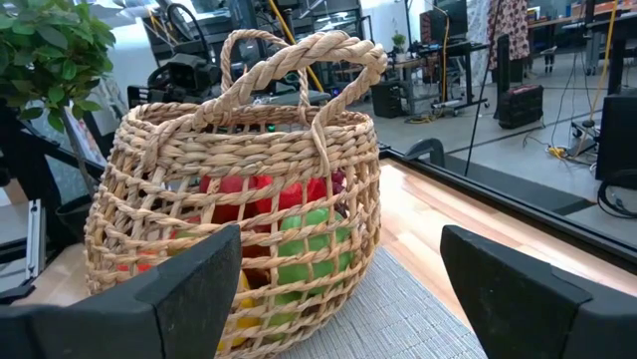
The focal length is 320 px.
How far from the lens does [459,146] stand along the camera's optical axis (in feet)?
10.92

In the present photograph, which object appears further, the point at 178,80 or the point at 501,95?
the point at 501,95

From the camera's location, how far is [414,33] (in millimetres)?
5080

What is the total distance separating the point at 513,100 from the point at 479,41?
1302mm

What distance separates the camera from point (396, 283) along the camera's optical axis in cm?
36.4

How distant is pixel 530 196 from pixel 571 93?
2.84 meters

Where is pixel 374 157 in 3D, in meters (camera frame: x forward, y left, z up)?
(0.301, -0.055, 0.023)

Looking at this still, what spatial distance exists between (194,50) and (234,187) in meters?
0.41

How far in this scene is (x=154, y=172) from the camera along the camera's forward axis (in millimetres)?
242

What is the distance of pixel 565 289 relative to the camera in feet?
0.21

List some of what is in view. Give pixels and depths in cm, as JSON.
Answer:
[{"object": "loop handle", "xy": [338, 45], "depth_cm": 14.6}]

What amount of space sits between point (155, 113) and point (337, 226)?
26.6 cm

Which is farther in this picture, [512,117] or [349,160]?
[512,117]

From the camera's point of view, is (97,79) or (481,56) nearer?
(97,79)

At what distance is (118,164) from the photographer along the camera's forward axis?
0.906ft

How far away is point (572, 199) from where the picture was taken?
1.97 metres

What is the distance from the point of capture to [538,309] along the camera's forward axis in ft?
0.22

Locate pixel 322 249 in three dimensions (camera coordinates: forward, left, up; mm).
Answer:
(258, -5, -55)
